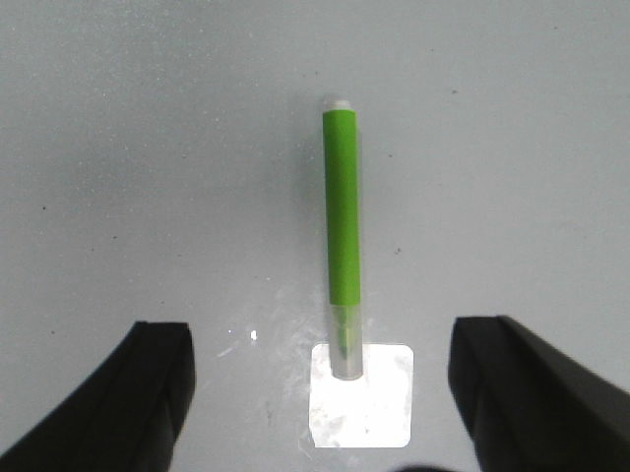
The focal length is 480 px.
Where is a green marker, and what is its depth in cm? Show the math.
Position in the image: (340, 117)
Edges: (339, 100), (347, 378)
Span in pixels = sqrt((347 - 339)^2 + (378 - 100)^2) = 278 px
Real span ≈ 13.7 cm
Depth = focal length * real span / span in pixels = 480 * 13.7 / 278 = 23.7 cm
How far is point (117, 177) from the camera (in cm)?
23.2
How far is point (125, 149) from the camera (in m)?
0.23
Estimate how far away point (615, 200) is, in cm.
25.0
